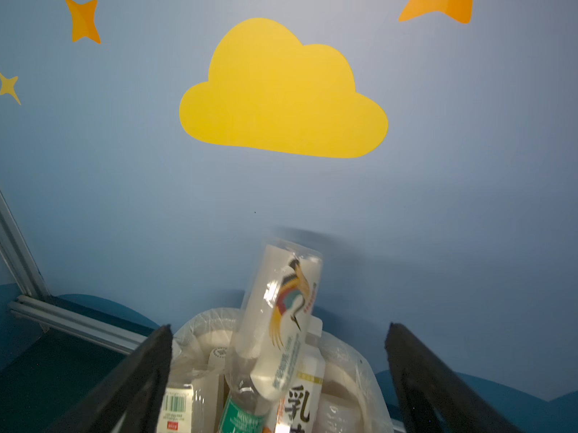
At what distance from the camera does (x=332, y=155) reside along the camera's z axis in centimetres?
27.5

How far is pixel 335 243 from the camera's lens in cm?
33.0

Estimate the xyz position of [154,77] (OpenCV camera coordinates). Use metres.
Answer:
(-0.165, -0.160, 0.277)

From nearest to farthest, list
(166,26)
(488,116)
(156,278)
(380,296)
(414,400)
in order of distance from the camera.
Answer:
(414,400) → (488,116) → (166,26) → (380,296) → (156,278)

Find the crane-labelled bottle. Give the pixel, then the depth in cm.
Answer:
(279, 300), 23.7 cm

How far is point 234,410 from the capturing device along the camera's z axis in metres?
0.246

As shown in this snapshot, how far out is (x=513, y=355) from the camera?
0.349m

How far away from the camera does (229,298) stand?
437 millimetres

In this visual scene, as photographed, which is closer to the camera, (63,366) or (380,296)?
(380,296)

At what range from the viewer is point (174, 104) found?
288 millimetres

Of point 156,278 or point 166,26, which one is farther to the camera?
point 156,278

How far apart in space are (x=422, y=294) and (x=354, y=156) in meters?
0.200

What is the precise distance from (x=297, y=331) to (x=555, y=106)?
28.8 cm

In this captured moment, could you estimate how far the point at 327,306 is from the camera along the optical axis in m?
0.390

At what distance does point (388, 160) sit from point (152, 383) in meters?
0.260

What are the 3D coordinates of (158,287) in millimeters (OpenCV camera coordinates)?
(-259, 128, 474)

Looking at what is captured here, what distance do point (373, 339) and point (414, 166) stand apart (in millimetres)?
264

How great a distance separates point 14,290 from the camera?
1.781 ft
